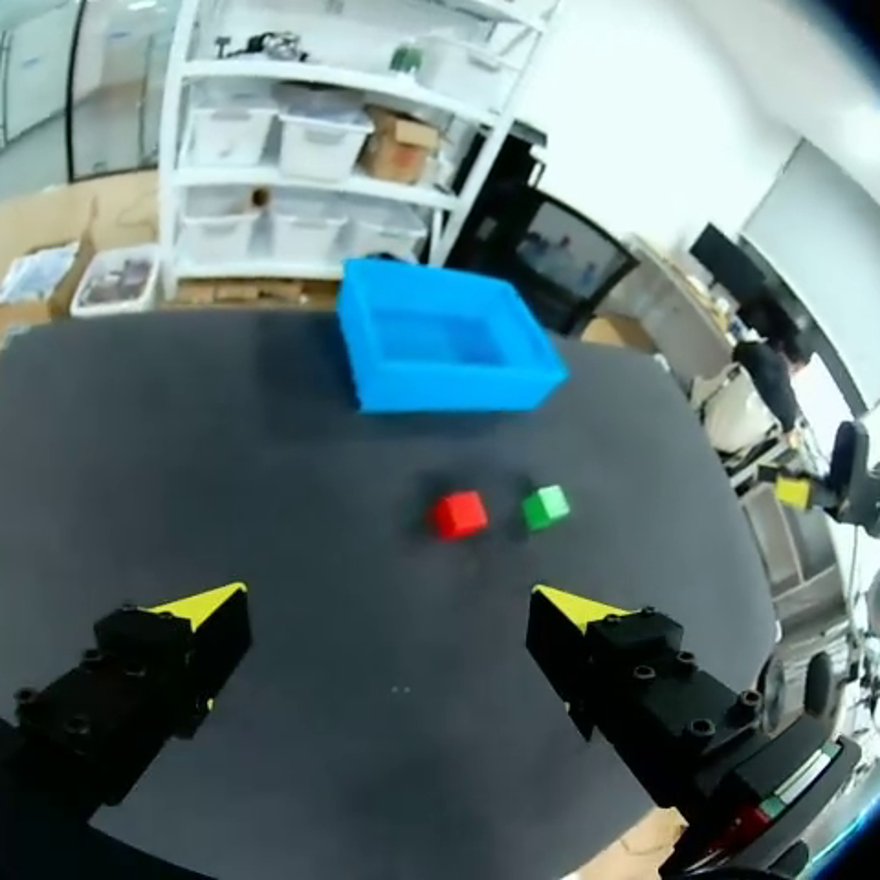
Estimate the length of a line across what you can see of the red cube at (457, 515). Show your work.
Physical size ≈ 4.7 cm
Edge pixels: (432, 522), (485, 508)
Size in pixels = √((485 − 432)² + (522 − 508)²) = 55 px
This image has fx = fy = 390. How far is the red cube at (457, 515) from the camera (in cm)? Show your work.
Distance from the camera = focal length × physical size / size in pixels = 390 × 4.7 / 55 = 33.3 cm
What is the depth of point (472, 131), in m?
1.306
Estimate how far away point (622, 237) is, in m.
2.071
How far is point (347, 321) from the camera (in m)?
0.381
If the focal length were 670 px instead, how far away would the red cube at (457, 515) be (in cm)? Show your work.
Distance from the camera = focal length × physical size / size in pixels = 670 × 4.7 / 55 = 57.3 cm
